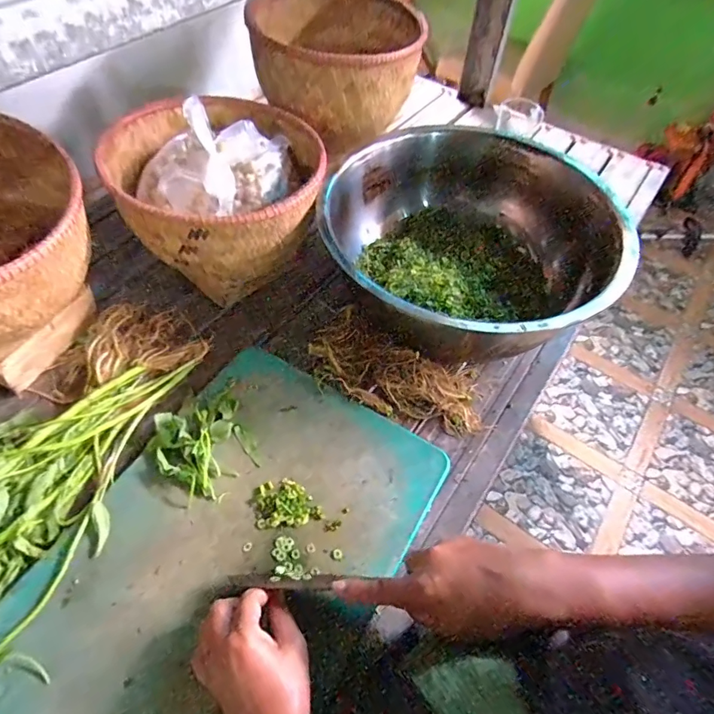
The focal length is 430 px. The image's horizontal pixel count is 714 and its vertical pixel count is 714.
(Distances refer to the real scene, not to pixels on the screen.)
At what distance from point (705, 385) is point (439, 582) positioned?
201.1 cm

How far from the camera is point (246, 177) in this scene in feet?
1.810

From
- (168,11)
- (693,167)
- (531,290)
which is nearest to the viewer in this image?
(168,11)

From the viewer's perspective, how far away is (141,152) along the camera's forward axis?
58.9 centimetres

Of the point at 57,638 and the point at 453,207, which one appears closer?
the point at 57,638

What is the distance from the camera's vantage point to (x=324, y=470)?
48.0 centimetres

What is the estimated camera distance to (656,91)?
2072mm

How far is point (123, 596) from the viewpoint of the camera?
1.320 feet

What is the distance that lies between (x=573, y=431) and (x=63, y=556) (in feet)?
5.171

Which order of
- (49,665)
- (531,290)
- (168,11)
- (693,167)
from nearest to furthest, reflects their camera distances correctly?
(168,11)
(49,665)
(531,290)
(693,167)

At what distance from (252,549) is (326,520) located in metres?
0.078

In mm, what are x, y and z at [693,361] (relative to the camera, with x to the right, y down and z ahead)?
(1472, 20, 1882)

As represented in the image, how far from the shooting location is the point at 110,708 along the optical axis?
1.187ft

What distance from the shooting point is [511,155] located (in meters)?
0.624

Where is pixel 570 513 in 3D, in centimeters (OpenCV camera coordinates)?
(70.2, 51.5, 141.9)

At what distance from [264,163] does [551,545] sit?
1.364 metres

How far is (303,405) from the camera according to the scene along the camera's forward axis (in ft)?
1.710

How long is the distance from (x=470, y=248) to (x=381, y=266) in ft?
0.446

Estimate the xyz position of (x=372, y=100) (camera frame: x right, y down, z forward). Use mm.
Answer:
(22, -361, 607)

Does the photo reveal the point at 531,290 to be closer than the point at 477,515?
Yes

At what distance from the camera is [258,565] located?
42.1 centimetres

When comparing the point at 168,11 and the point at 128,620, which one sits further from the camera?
the point at 128,620

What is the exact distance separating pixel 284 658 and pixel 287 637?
19mm
